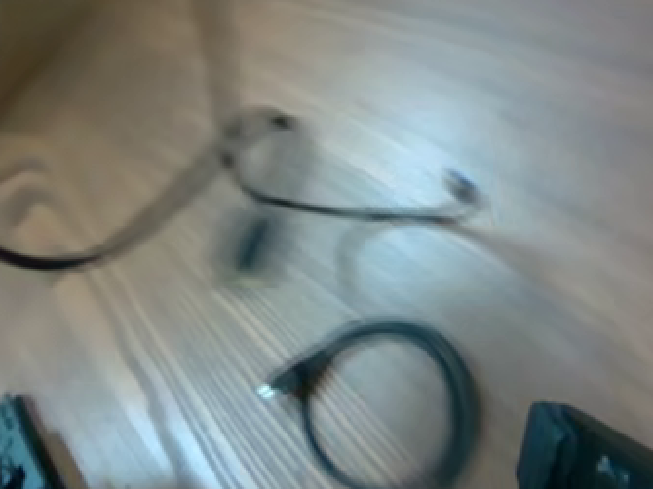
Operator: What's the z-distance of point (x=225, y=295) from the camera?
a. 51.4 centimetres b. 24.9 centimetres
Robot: a
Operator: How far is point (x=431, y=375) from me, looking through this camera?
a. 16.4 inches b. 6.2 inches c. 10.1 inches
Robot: a
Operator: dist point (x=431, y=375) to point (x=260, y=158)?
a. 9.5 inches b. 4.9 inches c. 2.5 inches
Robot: a
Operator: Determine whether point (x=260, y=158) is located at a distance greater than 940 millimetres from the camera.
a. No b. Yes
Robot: a
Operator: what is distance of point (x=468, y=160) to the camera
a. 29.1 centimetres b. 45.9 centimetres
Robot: b
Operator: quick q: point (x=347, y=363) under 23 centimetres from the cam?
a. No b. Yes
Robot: a
